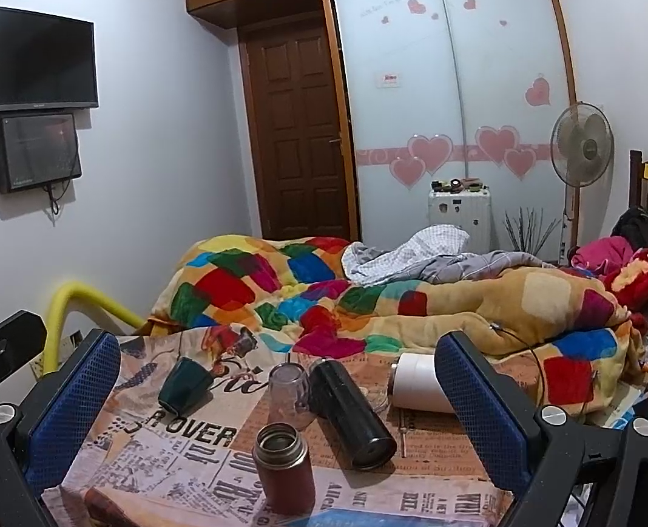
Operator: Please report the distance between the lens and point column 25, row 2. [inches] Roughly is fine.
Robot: 35
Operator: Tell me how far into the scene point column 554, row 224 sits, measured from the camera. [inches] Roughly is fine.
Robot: 82
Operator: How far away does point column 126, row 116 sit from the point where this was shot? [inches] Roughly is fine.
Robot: 66
